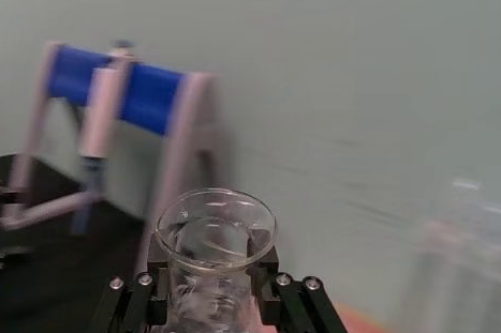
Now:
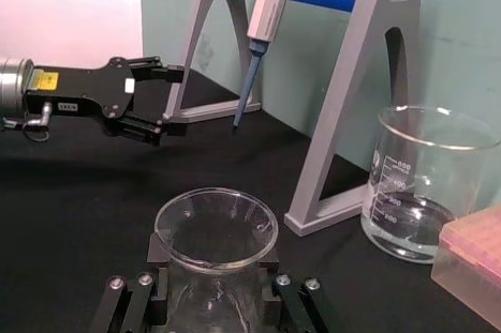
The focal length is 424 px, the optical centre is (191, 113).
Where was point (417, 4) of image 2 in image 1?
[221, 129]
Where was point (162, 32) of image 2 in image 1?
[2, 117]
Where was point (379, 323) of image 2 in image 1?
out of view
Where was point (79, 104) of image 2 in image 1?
out of view
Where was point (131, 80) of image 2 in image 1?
out of view
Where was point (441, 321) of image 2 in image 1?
out of view
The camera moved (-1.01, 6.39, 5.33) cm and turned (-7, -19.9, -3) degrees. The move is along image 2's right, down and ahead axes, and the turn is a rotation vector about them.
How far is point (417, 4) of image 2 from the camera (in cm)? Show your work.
Same point in image 1: (221, 129)
Lens distortion: small
Without the rotation = (221, 129) rotated by (7, 19.9, 3) degrees = (380, 82)
Parallax in y = 82 - 4 = 78 px
Pixels from centre = 82 - 113 = -31 px
Depth = (focal length · move down - pixels from centre · move ahead) / parallax = (424 · 6.39 - (-31) · 5.33) / 78 = (2709.36 - (-165.23)) / 78 = 2874.59 / 78 = 36.9 cm
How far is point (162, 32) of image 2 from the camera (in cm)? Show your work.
Same point in image 1: (2, 117)
Lens distortion: small
Without the rotation = (2, 117) rotated by (7, 19.9, 3) degrees = (161, 61)
Parallax in y = 61 - 32 = 29 px
Pixels from centre = 61 - 113 = -52 px
Depth = (focal length · move down - pixels from centre · move ahead) / parallax = (424 · 6.39 - (-52) · 5.33) / 29 = (2709.36 - (-277.16)) / 29 = 2986.52 / 29 = 103.0 cm
